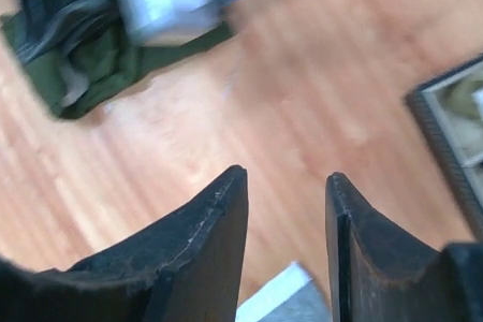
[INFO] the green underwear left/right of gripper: left
